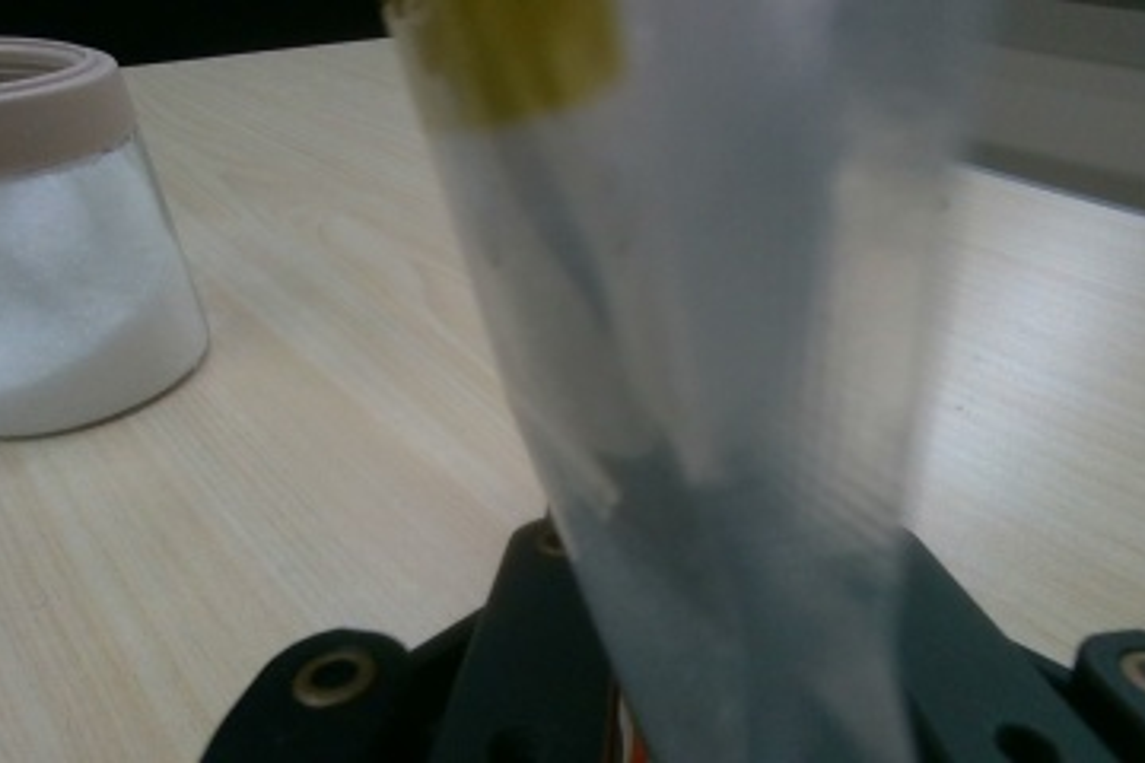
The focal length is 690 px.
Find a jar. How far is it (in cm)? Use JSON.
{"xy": [46, 252], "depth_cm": 17.9}
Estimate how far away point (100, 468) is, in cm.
19.4
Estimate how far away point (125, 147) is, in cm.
19.2
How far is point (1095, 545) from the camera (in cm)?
18.2
